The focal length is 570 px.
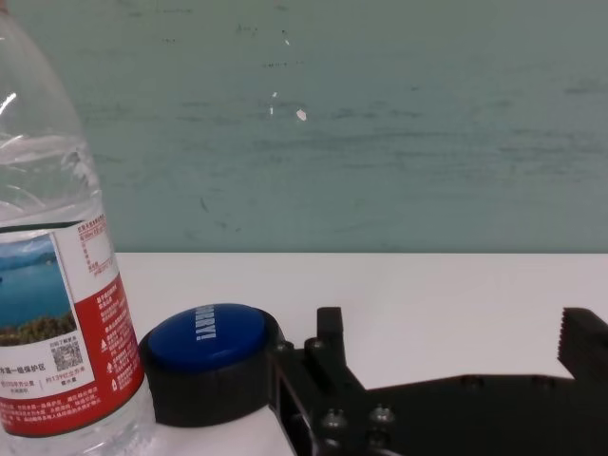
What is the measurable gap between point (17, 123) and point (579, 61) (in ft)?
1.21

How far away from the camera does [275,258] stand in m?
0.52

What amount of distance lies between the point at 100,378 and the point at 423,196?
1.023 feet

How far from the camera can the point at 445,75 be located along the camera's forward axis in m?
0.44

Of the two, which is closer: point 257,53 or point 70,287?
point 70,287

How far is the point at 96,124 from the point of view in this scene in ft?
1.78

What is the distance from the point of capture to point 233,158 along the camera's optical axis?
0.52 m

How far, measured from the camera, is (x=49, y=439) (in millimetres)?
237

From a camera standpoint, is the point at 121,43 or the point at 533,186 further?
the point at 121,43

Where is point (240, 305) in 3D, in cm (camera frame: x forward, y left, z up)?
(33.7, 4.2, -4.1)

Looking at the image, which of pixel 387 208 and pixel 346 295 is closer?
pixel 346 295

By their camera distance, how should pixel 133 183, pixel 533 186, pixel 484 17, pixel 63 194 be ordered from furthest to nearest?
pixel 133 183 → pixel 533 186 → pixel 484 17 → pixel 63 194

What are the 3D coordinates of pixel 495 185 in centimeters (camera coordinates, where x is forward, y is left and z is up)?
(46.0, -14.6, 4.0)

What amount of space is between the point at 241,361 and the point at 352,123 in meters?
0.25

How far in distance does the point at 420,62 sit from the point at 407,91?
0.02m

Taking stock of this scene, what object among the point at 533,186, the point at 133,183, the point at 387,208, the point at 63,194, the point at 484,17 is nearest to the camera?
the point at 63,194

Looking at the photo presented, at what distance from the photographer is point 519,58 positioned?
1.392ft

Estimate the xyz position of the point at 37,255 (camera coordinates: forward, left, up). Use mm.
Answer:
(218, 104, -7)

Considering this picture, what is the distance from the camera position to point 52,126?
0.737 feet

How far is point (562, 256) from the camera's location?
45.6cm

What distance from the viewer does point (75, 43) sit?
52.0cm

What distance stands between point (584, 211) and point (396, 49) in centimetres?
19.2

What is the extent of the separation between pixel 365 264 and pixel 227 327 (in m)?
0.19
